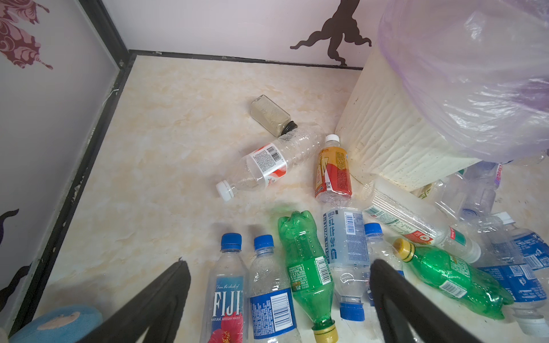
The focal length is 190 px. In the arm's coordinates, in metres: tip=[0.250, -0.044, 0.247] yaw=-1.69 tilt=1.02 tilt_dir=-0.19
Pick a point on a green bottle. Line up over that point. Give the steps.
Green bottle: pixel (307, 269)
Going straight down, the gripper lands at: (260, 284)
Offset right in the picture ≈ 0.063 m
Offset up in the picture ≈ 0.016 m
Picture right, in the arm's axes = (cos(yaw), sin(yaw)) = (cos(-1.69), sin(-1.69)) = (-0.119, -0.993)
Picture up, in the arm's axes = (-sin(yaw), cos(yaw)) = (0.993, -0.119)
Move = offset right × picture right + offset up × picture up = 0.063 × (-0.119, -0.993) + 0.016 × (0.993, -0.119) = (0.008, -0.064) m
Target = tip + move = (0.250, -0.044) + (0.008, -0.064) = (0.258, -0.108) m
Length of the move = √(0.008² + (-0.064)²) = 0.064 m
Lined up before the move (within 0.02 m)? 0.064 ≥ 0.02, so no
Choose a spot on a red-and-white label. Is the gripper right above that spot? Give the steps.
Red-and-white label: pixel (267, 159)
Going straight down, the gripper lands at: (260, 284)
Offset right in the picture ≈ 0.004 m
Offset up in the picture ≈ 0.173 m
Picture right, in the arm's axes = (cos(yaw), sin(yaw)) = (cos(-1.69), sin(-1.69)) = (-0.119, -0.993)
Picture up, in the arm's axes = (-sin(yaw), cos(yaw)) = (0.993, -0.119)
Move = offset right × picture right + offset up × picture up = 0.004 × (-0.119, -0.993) + 0.173 × (0.993, -0.119) = (0.171, -0.025) m
Target = tip + move = (0.250, -0.044) + (0.171, -0.025) = (0.421, -0.069) m
Length of the move = √(0.171² + (-0.025)²) = 0.173 m
Lined up (within 0.02 m)? 0.173 ≥ 0.02, so no
